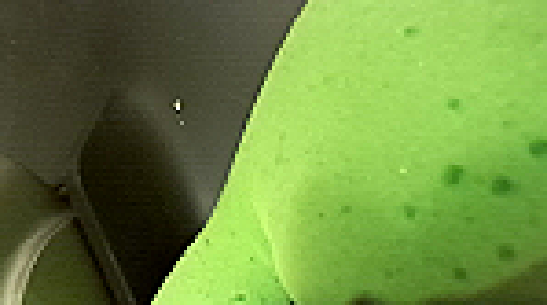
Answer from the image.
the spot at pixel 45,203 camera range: 15 cm
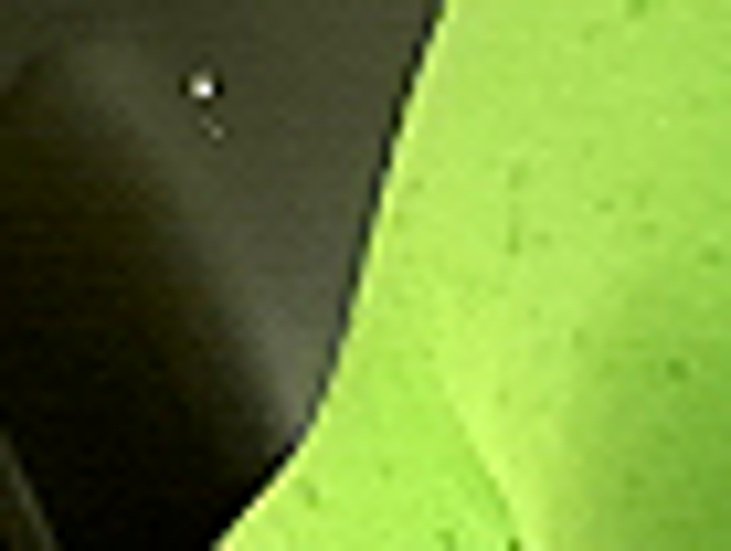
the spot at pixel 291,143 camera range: 20 cm
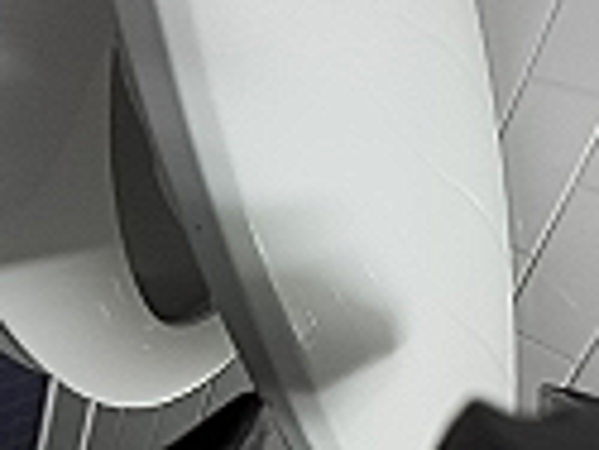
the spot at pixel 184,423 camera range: 72 cm
